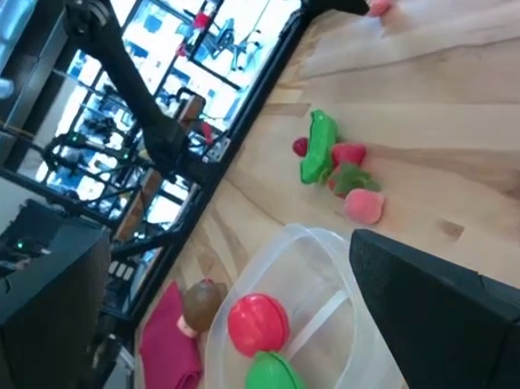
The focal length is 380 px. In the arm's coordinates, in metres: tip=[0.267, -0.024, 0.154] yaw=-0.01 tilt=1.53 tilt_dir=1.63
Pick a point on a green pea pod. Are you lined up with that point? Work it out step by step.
Green pea pod: pixel (315, 169)
Going straight down, the gripper lands: right of the picture
Gap right in the picture ~ -0.029 m
Gap up in the picture ~ 0.272 m
Picture right, in the arm's axes = (cos(yaw), sin(yaw)) = (cos(-0.01), sin(-0.01)) = (1.000, -0.010)
Picture up, in the arm's axes = (-sin(yaw), cos(yaw)) = (0.010, 1.000)
Move = gap right * picture right + gap up * picture up = -0.029 * (1.000, -0.010) + 0.272 * (0.010, 1.000) = (-0.026, 0.272) m
New position = tip + move = (0.267, -0.024) + (-0.026, 0.272) = (0.241, 0.248) m
Distance to move = sqrt((-0.026)**2 + 0.272**2) = 0.273 m
Lined up (within 0.02 m)? 0.273 >= 0.02, so no
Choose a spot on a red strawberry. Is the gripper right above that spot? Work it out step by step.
Red strawberry: pixel (348, 152)
Going straight down, the gripper lands: right of the picture
Gap right in the picture ~ 0.008 m, after correcting for the viewing angle (in raw pixels, the point is left of the landing spot)
Gap up in the picture ~ 0.247 m
Picture right, in the arm's axes = (cos(yaw), sin(yaw)) = (cos(-0.01), sin(-0.01)) = (1.000, -0.010)
Picture up, in the arm's axes = (-sin(yaw), cos(yaw)) = (0.010, 1.000)
Move = gap right * picture right + gap up * picture up = 0.008 * (1.000, -0.010) + 0.247 * (0.010, 1.000) = (0.010, 0.247) m
New position = tip + move = (0.267, -0.024) + (0.010, 0.247) = (0.277, 0.223) m
Distance to move = sqrt(0.010**2 + 0.247**2) = 0.247 m
Lined up (within 0.02 m)? 0.247 >= 0.02, so no
